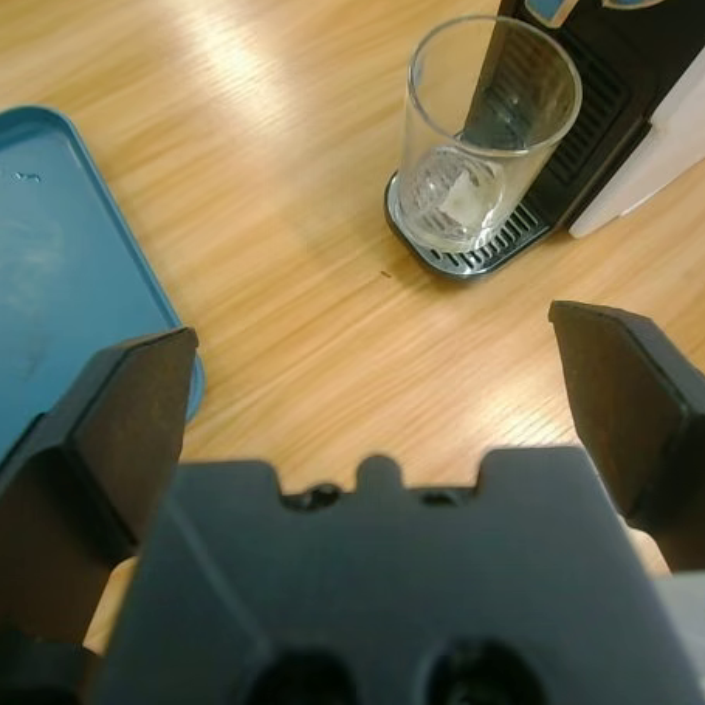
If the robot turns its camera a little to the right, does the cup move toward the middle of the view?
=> Yes
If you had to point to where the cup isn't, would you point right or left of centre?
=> Left
